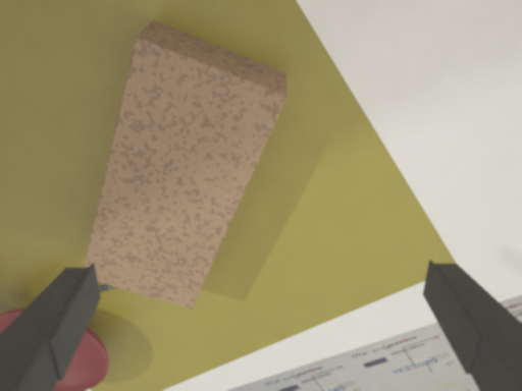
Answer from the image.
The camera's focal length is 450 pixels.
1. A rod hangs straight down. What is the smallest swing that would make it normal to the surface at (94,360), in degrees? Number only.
40
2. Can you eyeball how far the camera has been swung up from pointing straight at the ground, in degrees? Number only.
34
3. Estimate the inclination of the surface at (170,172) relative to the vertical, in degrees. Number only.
90
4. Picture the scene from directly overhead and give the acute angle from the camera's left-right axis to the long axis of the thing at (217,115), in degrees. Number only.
69
